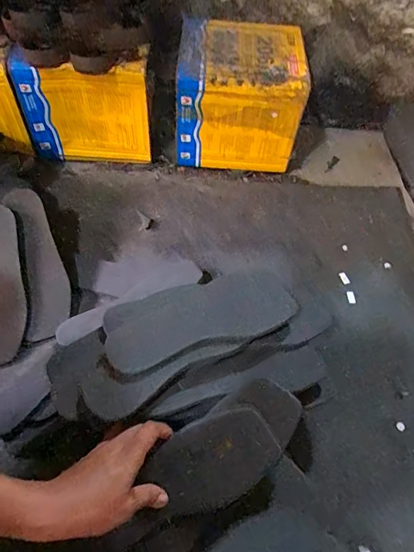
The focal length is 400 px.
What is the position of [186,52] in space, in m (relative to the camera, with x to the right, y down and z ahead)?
(-0.039, -0.425, 0.766)

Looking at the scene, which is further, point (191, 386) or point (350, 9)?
point (350, 9)

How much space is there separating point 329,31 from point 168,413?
0.92 meters

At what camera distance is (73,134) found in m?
0.87

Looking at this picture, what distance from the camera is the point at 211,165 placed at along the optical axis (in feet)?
3.05

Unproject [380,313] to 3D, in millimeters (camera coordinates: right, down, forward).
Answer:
(318, 69, 738)

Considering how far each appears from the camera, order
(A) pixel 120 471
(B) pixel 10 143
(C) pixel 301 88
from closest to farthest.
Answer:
(A) pixel 120 471, (C) pixel 301 88, (B) pixel 10 143

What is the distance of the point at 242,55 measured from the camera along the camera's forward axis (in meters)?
0.81

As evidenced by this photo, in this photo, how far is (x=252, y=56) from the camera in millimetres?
806

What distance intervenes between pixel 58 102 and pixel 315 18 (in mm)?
604

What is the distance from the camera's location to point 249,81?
2.535 ft

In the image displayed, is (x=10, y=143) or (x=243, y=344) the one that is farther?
(x=10, y=143)

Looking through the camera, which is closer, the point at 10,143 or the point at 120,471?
the point at 120,471

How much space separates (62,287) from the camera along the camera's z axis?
26.85 inches

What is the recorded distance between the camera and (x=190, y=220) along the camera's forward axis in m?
0.83

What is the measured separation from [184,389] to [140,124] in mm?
596

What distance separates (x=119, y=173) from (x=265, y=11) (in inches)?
19.08

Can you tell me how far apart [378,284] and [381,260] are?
0.190ft

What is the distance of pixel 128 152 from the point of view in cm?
90.8

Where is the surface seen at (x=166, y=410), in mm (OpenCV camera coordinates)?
(-49, 161, 483)

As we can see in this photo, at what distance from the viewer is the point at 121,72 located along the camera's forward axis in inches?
29.49

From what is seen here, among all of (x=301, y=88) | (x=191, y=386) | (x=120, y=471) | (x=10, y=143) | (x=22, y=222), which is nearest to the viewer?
(x=120, y=471)

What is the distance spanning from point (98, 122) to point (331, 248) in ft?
1.81
